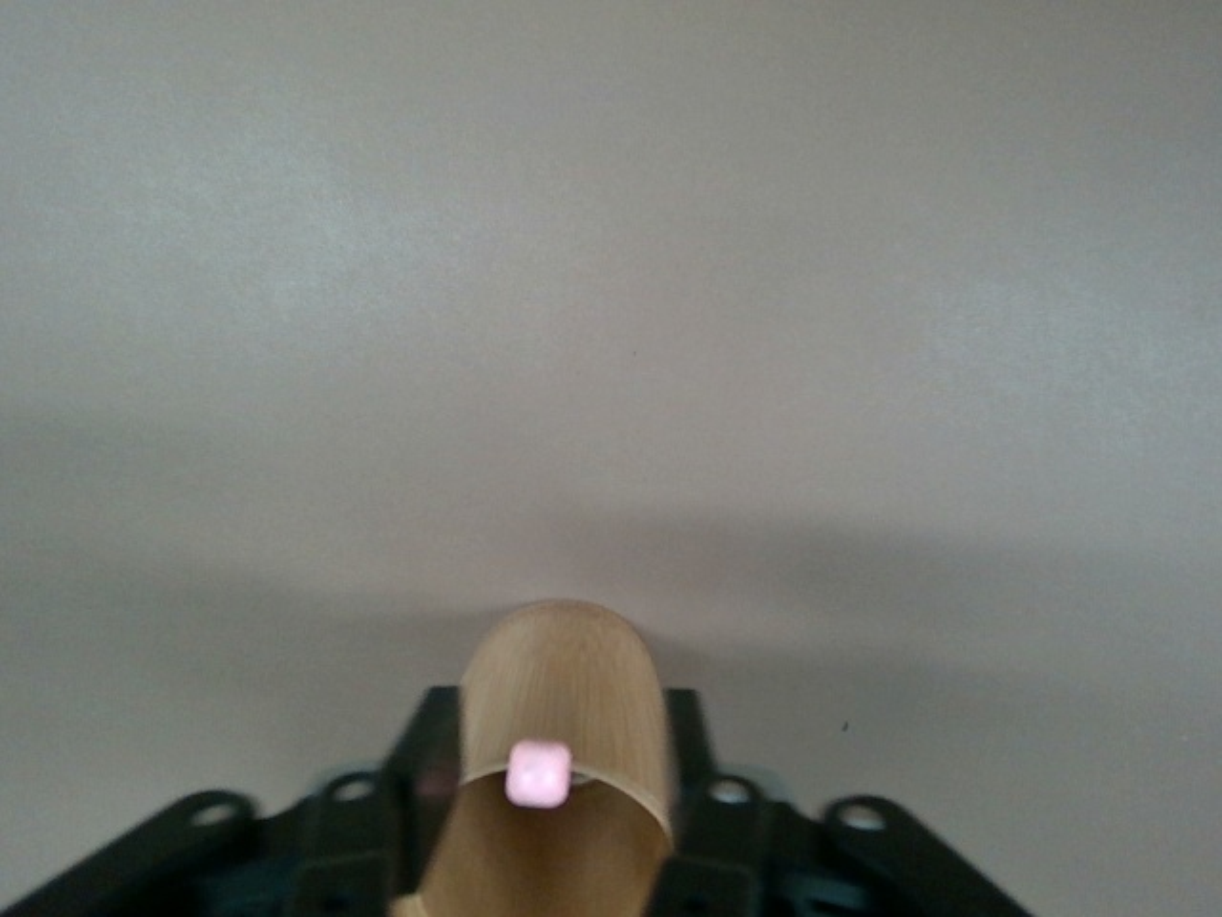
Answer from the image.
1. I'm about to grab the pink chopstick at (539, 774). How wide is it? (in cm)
Probably around 1.4 cm.
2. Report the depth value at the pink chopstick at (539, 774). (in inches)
Looks like 6.2 in.
